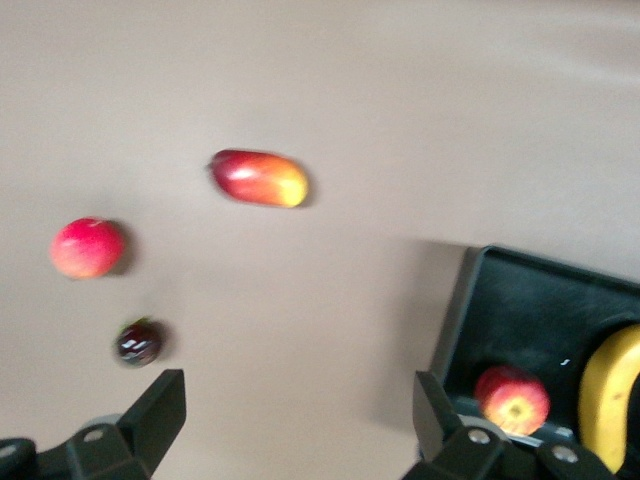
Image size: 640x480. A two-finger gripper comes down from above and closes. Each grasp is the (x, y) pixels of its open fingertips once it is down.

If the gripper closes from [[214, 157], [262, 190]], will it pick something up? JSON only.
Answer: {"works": false, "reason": "finger_hits_object"}

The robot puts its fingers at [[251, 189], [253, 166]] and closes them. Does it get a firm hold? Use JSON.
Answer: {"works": false, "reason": "too_narrow"}

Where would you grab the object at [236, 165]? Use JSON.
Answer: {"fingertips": [[255, 211], [261, 144]]}

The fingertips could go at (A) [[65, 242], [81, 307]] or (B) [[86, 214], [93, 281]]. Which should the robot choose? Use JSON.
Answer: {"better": "B", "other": "slips"}

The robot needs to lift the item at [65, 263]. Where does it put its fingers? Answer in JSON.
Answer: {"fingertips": [[88, 214], [90, 281]]}

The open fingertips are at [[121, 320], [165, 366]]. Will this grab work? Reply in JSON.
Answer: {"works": true}

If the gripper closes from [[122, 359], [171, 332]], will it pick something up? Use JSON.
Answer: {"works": true}

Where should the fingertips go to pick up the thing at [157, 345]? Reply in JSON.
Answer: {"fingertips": [[130, 316], [158, 366]]}

